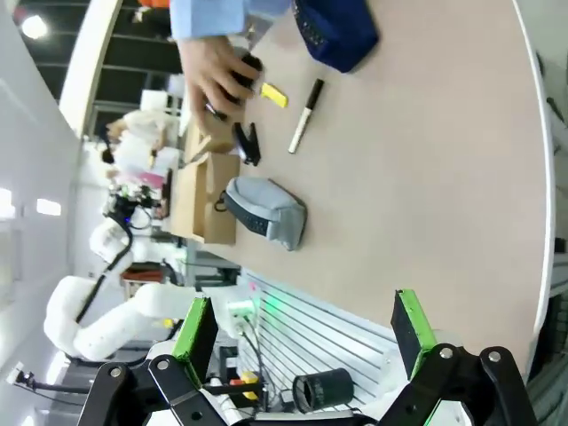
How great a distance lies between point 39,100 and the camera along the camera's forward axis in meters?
2.909

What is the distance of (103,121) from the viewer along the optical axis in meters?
5.374

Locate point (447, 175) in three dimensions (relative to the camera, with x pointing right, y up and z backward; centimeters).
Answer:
(15.1, 4.2, -27.1)

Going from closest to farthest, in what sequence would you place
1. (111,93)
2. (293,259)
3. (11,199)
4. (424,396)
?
(424,396) < (293,259) < (11,199) < (111,93)

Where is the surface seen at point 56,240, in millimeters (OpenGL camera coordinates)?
(-3461, -311, -4072)

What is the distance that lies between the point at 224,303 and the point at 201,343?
954mm

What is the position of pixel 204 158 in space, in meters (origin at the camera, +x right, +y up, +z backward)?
(-0.221, 0.173, -0.874)

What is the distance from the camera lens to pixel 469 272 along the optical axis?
245 mm

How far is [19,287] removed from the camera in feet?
8.648

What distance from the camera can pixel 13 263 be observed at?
253.0 cm

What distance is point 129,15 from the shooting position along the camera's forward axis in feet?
17.342

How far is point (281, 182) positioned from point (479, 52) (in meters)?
0.425

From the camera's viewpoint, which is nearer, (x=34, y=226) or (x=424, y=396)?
(x=424, y=396)

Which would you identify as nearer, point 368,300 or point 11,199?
point 368,300

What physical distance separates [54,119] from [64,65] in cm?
215.3

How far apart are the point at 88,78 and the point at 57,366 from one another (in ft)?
16.556

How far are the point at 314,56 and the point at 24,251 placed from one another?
390.8 cm

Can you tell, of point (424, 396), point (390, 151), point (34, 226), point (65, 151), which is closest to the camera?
point (424, 396)

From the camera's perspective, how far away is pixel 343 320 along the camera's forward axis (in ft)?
2.060

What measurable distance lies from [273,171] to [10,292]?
3.373 metres

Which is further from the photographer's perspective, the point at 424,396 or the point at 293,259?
the point at 293,259

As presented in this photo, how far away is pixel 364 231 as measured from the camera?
380 millimetres

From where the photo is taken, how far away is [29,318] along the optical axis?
2.828m
